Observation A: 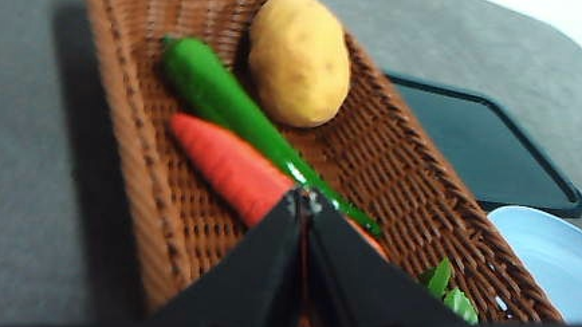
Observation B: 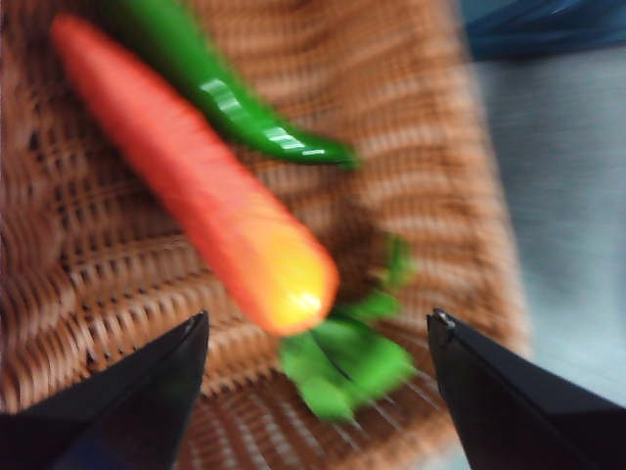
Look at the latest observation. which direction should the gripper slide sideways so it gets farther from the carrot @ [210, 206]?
Right.
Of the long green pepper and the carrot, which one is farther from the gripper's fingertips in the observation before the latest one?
The long green pepper.
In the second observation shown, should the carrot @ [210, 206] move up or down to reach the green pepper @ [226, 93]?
Up.
